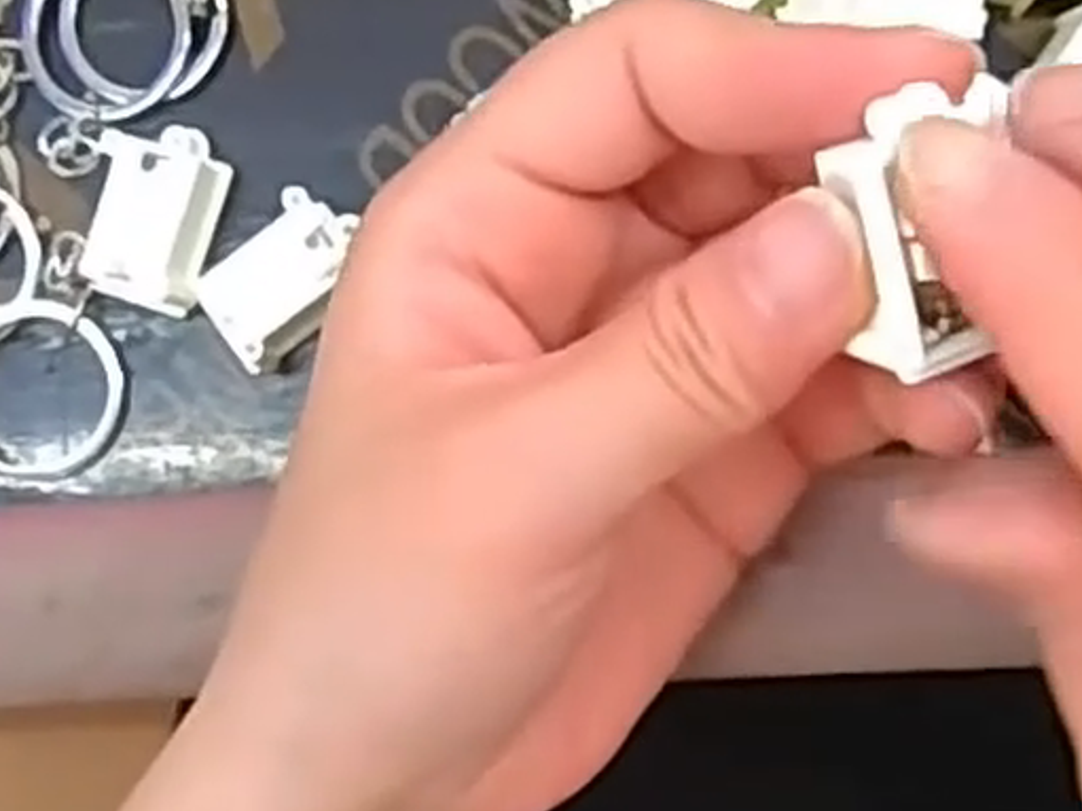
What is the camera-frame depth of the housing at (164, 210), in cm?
25.1
